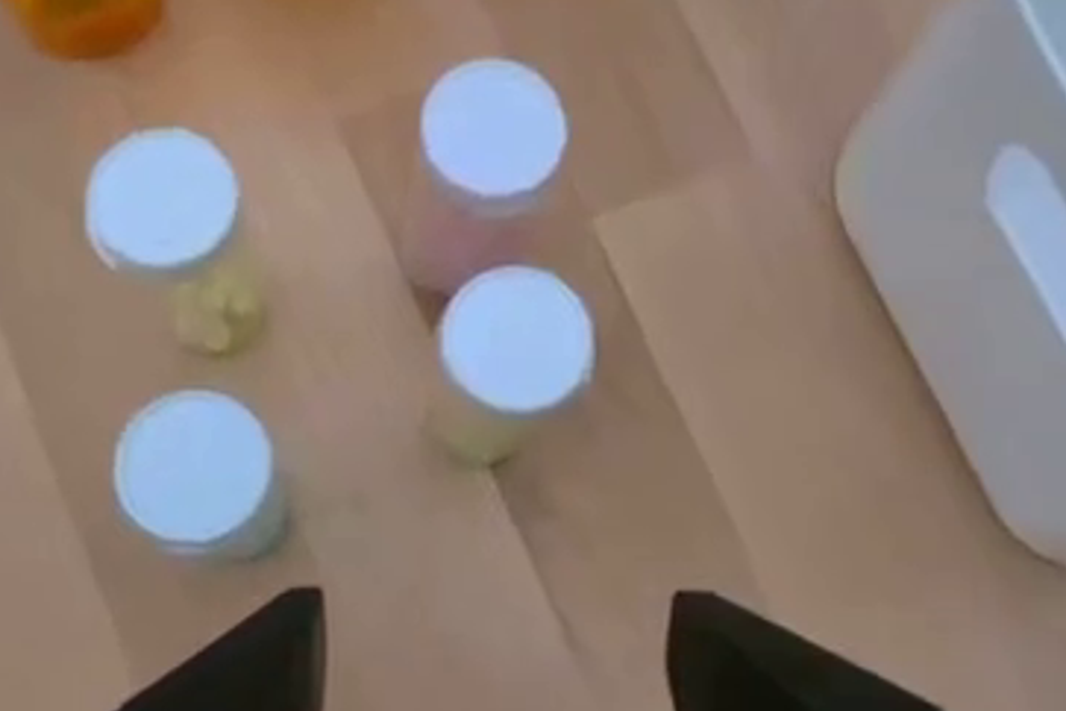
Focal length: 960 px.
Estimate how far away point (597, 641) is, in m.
0.213
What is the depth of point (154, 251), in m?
0.161
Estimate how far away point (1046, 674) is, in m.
0.215
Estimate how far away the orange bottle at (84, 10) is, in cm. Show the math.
True size ≈ 3.4 cm
Edge pixels: (16, 10), (162, 10)
Size in the image = 162 - 16 = 146 px
Distance = focal length * true size / size in the image = 960 * 3.4 / 146 = 22.4 cm
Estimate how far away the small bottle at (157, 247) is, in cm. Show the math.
True size ≈ 2.3 cm
Edge pixels: (105, 259), (237, 231)
Size in the image = sqrt((237 - 105)^2 + (259 - 231)^2) = 135 px
Distance = focal length * true size / size in the image = 960 * 2.3 / 135 = 16.4 cm
